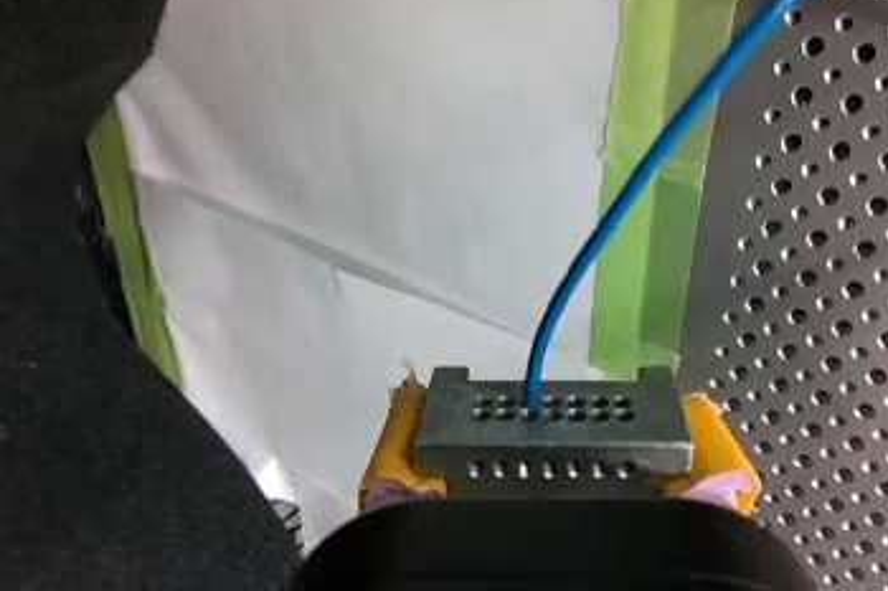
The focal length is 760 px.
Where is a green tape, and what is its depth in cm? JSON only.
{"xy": [105, 143], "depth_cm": 56.7}
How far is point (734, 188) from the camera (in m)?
0.349
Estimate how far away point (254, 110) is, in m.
0.482
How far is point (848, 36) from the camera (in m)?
0.301
